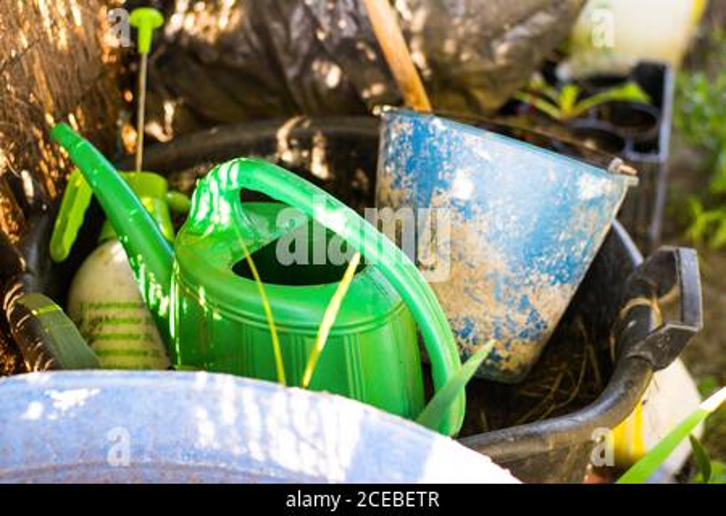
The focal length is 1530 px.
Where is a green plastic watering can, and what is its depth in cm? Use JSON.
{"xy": [297, 292], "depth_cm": 140.0}
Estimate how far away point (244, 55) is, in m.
1.956
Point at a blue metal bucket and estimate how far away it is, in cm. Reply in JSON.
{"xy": [496, 229], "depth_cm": 162.1}
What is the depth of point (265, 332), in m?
1.411
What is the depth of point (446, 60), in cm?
193.7
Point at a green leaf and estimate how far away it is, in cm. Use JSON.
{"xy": [452, 389], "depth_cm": 136.5}
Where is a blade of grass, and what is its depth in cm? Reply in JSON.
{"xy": [329, 320], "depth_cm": 136.2}
